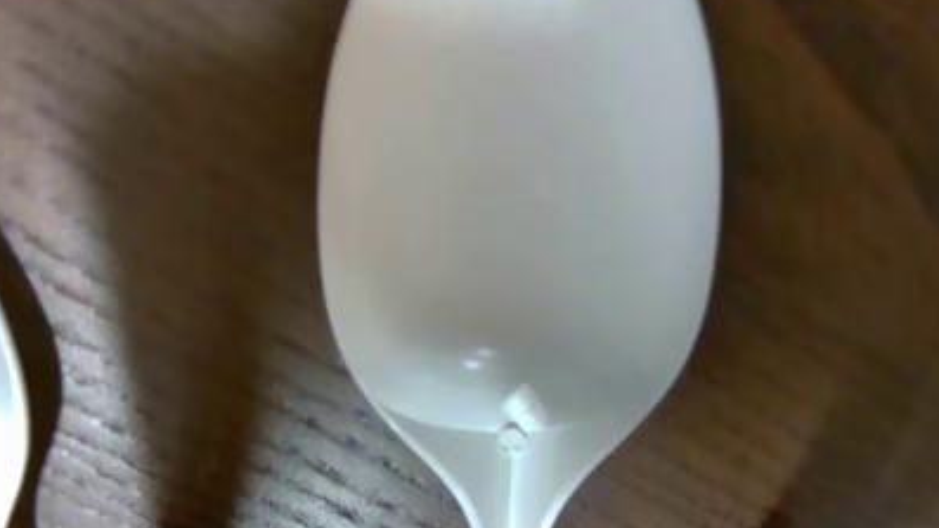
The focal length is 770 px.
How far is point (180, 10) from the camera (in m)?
0.07
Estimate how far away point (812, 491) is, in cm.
9.0
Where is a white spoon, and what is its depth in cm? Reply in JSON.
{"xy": [519, 202], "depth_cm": 7.4}
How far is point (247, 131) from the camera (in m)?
0.07
